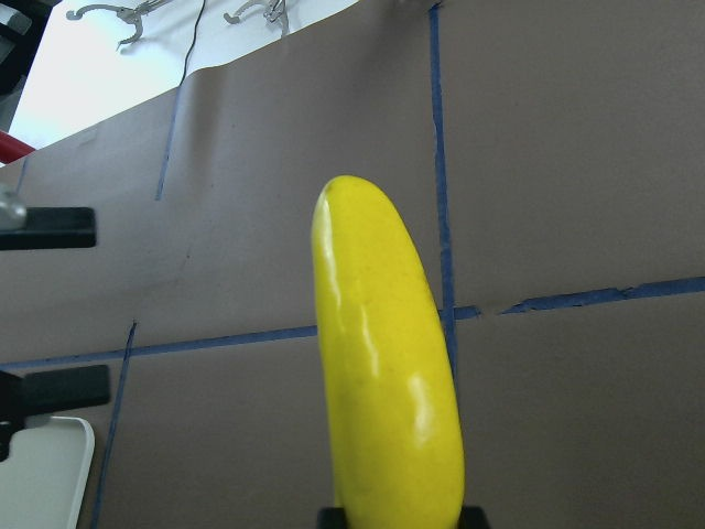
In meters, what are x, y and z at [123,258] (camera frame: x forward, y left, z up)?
(0.673, 0.304, 0.006)

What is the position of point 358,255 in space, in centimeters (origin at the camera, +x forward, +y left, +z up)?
(15.1, -0.1, 0.2)

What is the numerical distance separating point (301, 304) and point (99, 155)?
1.664 ft

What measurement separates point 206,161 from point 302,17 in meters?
0.342

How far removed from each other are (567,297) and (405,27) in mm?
351

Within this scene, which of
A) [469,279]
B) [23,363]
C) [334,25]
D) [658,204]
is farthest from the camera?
[23,363]

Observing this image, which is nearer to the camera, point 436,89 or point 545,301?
point 545,301

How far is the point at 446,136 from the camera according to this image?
48.1 centimetres

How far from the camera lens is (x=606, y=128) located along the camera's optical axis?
1.332 ft

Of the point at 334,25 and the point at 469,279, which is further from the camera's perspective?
the point at 334,25

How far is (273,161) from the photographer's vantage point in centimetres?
59.1

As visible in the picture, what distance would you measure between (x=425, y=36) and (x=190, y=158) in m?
0.339

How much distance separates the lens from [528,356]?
0.376 metres

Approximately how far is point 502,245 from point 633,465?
7.08 inches

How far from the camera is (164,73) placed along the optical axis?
0.992 m

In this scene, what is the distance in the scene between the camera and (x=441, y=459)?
12.7 cm

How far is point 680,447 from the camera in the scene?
0.312 meters

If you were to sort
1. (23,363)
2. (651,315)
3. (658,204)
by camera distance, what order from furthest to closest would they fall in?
(23,363)
(658,204)
(651,315)

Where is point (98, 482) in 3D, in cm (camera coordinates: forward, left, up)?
(55.2, 27.8, -23.9)

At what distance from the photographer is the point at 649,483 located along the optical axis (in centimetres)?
31.4

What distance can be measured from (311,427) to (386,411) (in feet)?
1.107

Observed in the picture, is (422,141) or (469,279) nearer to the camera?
(469,279)

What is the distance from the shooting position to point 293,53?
0.642 metres
